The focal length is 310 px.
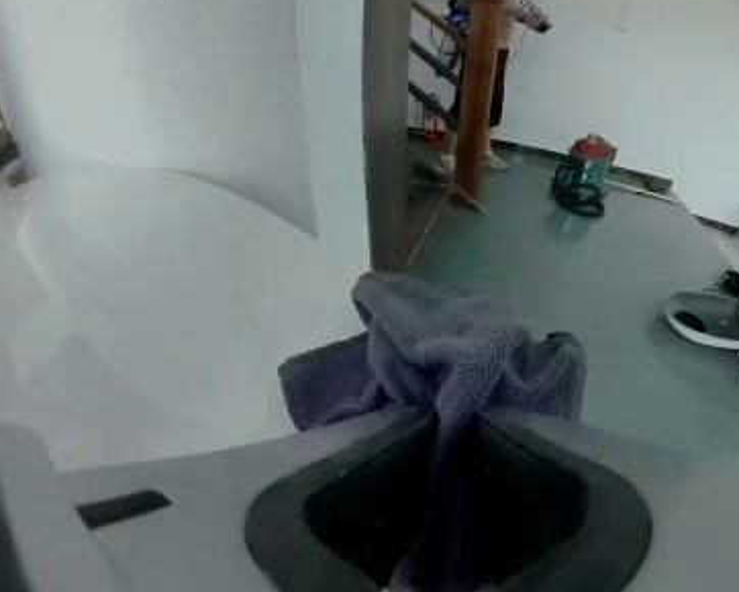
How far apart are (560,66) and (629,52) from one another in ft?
1.963

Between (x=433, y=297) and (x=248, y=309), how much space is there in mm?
115

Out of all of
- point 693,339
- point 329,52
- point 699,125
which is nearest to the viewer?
point 329,52

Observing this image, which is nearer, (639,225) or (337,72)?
(337,72)

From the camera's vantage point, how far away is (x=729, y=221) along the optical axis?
64.95 inches

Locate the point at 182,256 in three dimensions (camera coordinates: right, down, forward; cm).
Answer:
(-14.4, -2.7, 23.2)

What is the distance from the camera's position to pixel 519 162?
7.288 ft

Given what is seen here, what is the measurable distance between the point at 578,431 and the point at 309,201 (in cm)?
28.1

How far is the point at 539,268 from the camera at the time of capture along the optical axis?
4.376ft

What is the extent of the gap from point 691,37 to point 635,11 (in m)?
0.520

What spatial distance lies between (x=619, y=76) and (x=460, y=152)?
5.515 feet

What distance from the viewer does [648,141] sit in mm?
1722

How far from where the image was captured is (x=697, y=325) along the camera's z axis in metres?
0.849

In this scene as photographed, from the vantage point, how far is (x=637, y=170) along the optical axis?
1.923 meters

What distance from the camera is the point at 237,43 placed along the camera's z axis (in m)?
0.217

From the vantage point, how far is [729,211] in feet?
5.240

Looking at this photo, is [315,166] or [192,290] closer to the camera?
[192,290]

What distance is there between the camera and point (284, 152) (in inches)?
10.58

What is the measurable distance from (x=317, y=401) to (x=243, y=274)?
112 millimetres

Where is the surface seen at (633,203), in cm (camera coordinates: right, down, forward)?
(194.2, -67.4, 167.4)

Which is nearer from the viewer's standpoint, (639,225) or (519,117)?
(639,225)

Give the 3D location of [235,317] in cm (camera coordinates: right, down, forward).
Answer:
(-7.8, 1.3, 18.4)

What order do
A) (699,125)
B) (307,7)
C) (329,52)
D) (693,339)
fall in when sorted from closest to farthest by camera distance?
(307,7), (329,52), (693,339), (699,125)
